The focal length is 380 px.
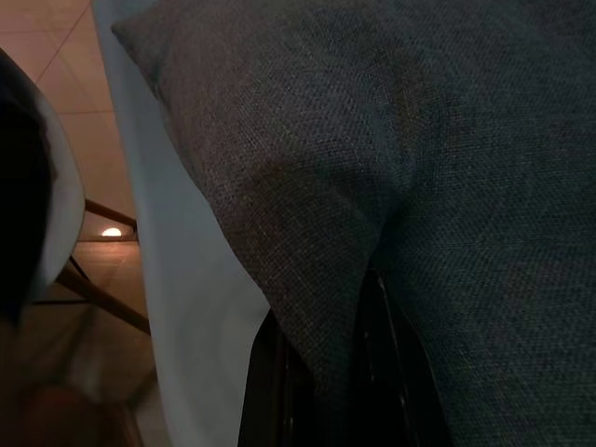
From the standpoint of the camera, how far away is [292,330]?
0.227ft

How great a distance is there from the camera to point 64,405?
0.79 m

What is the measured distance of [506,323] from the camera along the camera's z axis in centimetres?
8.7

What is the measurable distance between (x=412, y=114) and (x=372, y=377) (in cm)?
6.7

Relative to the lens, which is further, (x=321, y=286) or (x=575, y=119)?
(x=575, y=119)

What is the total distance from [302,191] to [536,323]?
0.06 m

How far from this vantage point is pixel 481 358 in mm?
86

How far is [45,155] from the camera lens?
49.3 centimetres

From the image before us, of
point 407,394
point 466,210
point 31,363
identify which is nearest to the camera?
point 407,394

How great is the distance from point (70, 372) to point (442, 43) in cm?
98.1

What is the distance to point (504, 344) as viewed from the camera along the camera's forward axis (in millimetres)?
85

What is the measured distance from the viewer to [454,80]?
0.334 ft

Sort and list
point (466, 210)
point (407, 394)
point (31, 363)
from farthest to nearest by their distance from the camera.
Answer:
point (31, 363) → point (466, 210) → point (407, 394)

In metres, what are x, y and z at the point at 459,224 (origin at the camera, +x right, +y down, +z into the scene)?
(0.040, 0.001, 0.097)

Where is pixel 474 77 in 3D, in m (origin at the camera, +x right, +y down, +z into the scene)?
(0.047, -0.039, 0.103)

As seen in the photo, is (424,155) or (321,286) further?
(424,155)

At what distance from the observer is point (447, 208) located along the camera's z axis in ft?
0.32

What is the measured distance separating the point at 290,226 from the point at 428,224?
0.136 feet

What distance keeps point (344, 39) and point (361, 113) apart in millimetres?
26

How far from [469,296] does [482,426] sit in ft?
0.09

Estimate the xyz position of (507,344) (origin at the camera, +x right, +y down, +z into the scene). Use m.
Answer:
(0.047, 0.027, 0.085)

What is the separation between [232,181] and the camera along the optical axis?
85mm

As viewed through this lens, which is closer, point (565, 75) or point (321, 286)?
point (321, 286)
